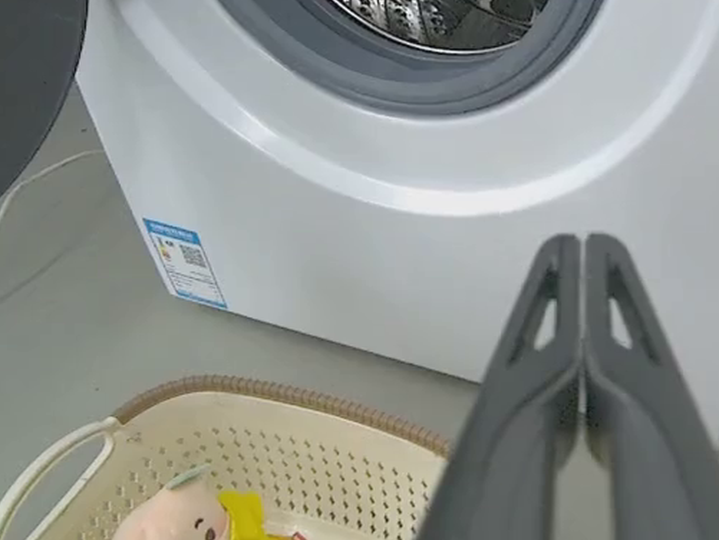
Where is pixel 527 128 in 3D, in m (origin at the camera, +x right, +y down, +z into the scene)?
(0.117, -0.101, 0.492)

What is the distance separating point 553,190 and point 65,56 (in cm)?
36.9

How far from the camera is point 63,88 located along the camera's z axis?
59.0cm

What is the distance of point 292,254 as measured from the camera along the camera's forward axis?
0.701 meters

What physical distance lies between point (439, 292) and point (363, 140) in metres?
0.149

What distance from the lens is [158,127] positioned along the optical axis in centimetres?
68.0

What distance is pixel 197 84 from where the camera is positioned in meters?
0.629

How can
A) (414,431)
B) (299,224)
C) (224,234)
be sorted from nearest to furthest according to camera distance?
(414,431) → (299,224) → (224,234)

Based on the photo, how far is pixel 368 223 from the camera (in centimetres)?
62.0

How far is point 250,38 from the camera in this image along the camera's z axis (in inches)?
22.97

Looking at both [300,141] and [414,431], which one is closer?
[414,431]

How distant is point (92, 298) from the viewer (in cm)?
94.4

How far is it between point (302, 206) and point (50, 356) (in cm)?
38.5

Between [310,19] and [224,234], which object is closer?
[310,19]

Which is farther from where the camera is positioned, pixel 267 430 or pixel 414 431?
pixel 267 430

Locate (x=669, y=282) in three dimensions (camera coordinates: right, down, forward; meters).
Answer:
(0.225, 0.011, 0.490)

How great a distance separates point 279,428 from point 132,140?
11.84 inches

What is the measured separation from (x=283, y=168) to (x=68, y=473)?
35.2 centimetres

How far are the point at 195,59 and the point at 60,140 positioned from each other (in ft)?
2.321

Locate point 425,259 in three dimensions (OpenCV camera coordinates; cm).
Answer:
(5.5, -0.9, 61.3)

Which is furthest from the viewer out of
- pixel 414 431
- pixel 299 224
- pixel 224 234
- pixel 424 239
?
pixel 224 234

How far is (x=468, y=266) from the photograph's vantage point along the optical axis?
59.2cm

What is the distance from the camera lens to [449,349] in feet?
2.236
